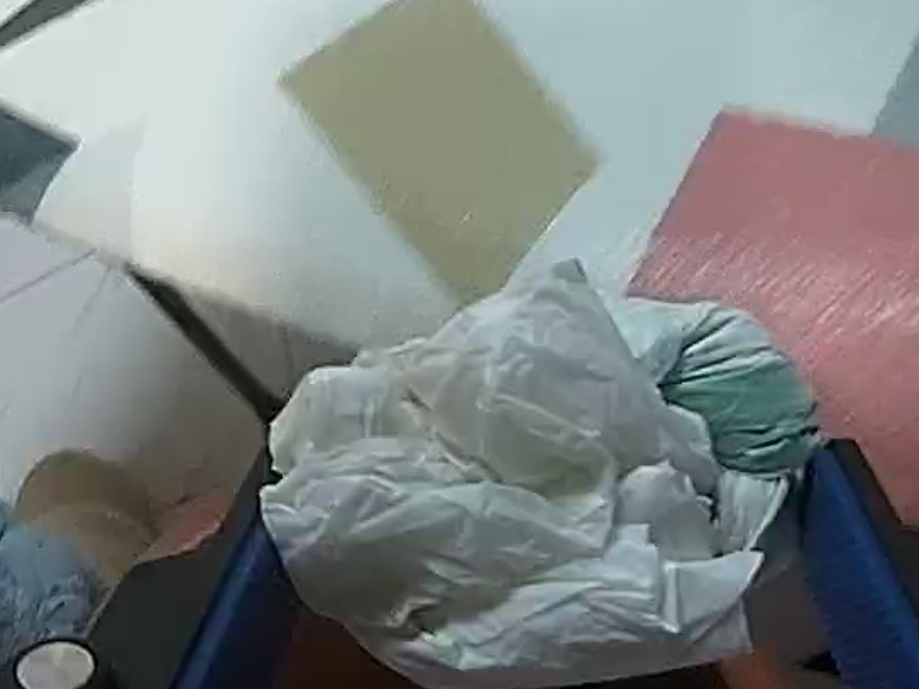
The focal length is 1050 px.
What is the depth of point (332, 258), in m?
0.210
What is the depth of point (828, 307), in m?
0.175
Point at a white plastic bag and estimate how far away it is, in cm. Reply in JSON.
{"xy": [489, 496], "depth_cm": 10.1}
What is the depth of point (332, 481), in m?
0.104
